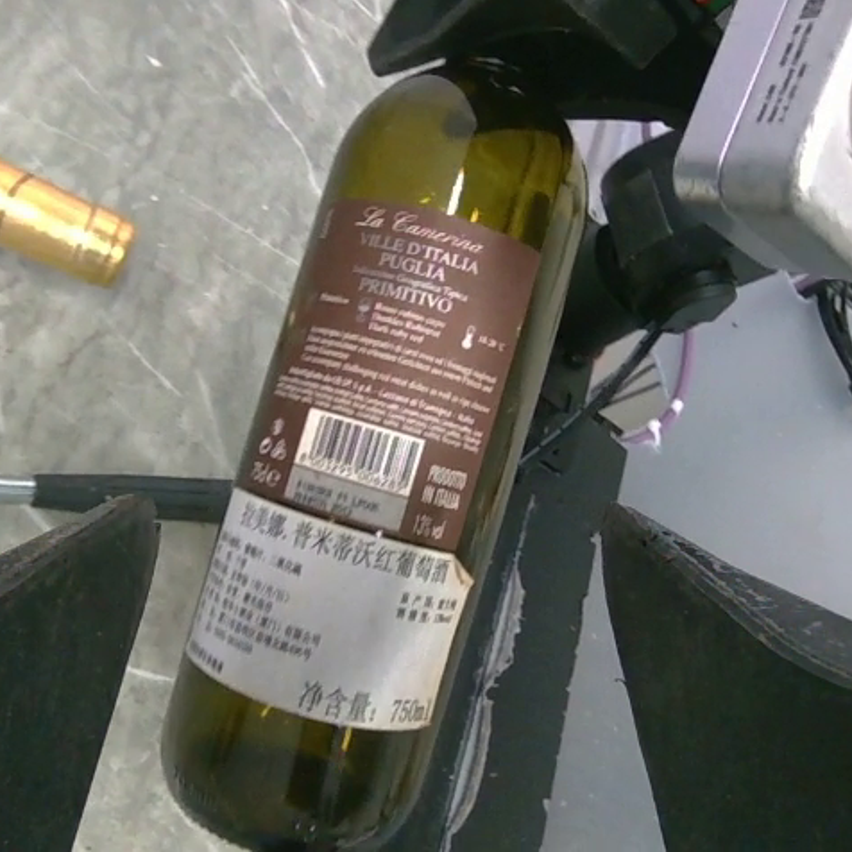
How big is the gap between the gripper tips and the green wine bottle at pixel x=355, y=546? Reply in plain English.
Something like 1.1 inches.

